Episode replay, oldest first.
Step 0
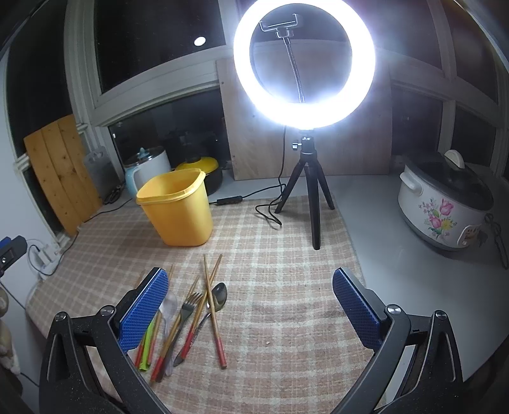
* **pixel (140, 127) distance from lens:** 0.69 meters
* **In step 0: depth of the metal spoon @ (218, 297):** 0.30 meters
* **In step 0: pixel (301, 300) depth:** 0.28 meters
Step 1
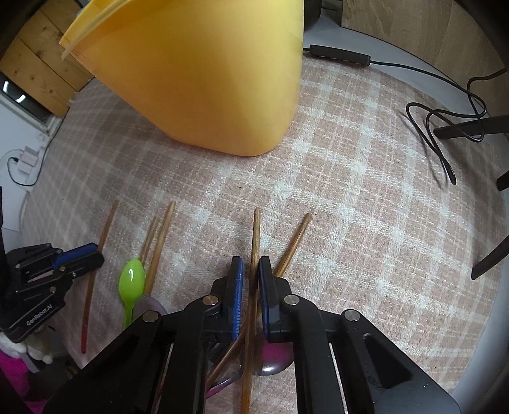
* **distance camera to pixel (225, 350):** 0.11 meters
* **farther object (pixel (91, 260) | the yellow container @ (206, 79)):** Pixel (91, 260)
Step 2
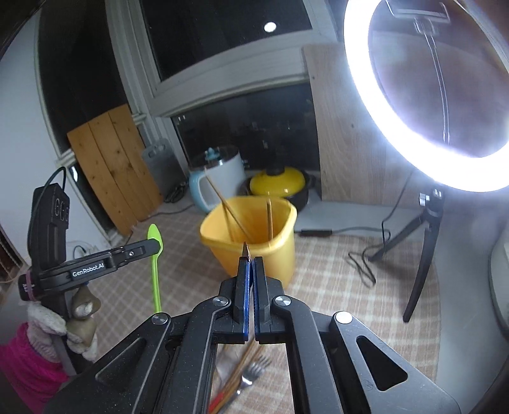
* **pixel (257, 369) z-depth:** 0.23 meters
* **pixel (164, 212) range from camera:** 0.69 meters
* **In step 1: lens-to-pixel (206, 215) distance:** 0.14 meters
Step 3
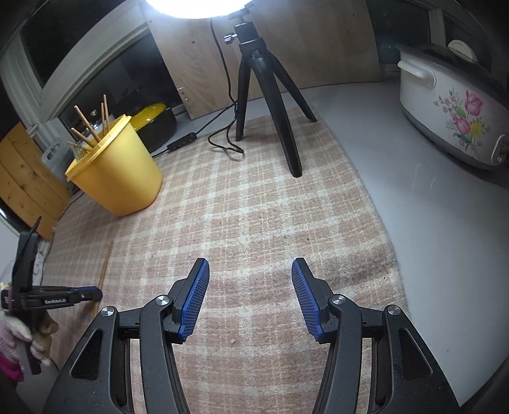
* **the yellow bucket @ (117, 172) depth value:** 0.23 meters
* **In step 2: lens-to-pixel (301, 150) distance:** 0.60 meters
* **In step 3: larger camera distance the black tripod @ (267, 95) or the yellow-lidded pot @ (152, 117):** The yellow-lidded pot
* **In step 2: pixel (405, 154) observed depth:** 0.18 meters
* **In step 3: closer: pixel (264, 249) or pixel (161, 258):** Pixel (264, 249)
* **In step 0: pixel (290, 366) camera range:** 0.20 meters
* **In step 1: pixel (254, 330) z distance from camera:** 0.11 meters
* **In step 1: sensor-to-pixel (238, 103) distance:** 0.08 meters
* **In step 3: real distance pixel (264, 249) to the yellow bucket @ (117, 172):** 0.23 meters
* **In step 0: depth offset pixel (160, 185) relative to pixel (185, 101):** -0.19 meters
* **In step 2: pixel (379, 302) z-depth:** 0.25 meters
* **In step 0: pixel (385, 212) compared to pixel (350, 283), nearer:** Pixel (350, 283)
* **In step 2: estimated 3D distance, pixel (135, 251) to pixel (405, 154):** 0.33 meters
